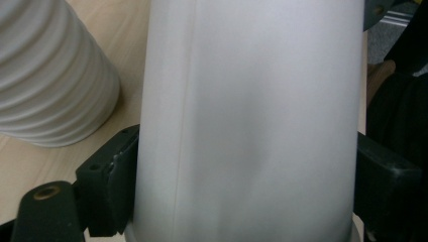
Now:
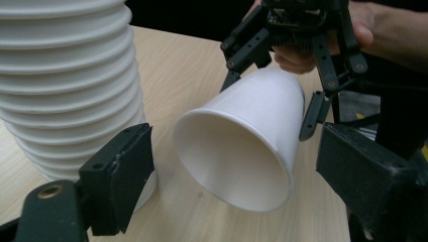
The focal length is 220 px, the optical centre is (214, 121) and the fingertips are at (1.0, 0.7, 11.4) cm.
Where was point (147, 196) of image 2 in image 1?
[110, 109]
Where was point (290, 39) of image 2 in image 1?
out of view
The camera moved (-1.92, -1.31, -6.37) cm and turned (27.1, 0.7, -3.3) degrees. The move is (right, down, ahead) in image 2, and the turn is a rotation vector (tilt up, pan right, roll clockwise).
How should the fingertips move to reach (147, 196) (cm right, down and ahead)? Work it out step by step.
Match in image 1: (110, 109)
Lens distortion: small
Without the rotation = (110, 109) rotated by (-27.1, -0.7, 3.3) degrees = (95, 212)
Disparity in x = 95 − 147 = -52 px
Pixels from centre = 95 − 214 = -119 px
Depth = (focal length × move right − pixels from centre × move ahead) ÷ disparity = (220 × (-1.92) − (-119) × (-6.37)) ÷ (-52) = (-422.4 − 758.03) ÷ (-52) = -1180.43 ÷ (-52) = 22.7 cm
Right of the camera = (x − centre x) × depth ÷ focal length = (147 − 214) × 22.7 ÷ 220 = -6.9 cm
Down from the camera = (y − centre y) × depth ÷ focal length = (196 − 121) × 22.7 ÷ 220 = 7.7 cm
From the fingertips = (right, down, depth) − fingertips = (-6.9, 7.7, 22.7) − (1.0, 0.7, 11.4) = (-7.9, 7.0, 11.3) cm
Would the fingertips close on that exact spot? no
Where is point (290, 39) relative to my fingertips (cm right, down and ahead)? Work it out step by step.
Match in image 1: out of view, so can't triangulate
Depth by eye ≈ 19.5 cm
Right of the camera = (x − centre x) × depth ÷ focal length = (290 − 214) × 19.5 ÷ 220 = 6.7 cm
Down from the camera = (y − centre y) × depth ÷ focal length = (39 − 121) × 19.5 ÷ 220 = -7.3 cm
From the fingertips = (right, down, depth) − fingertips = (6.7, -7.3, 19.5) − (1.0, 0.7, 11.4) = (5.7, -8.0, 8.1) cm
Would the fingertips close on that exact spot? no
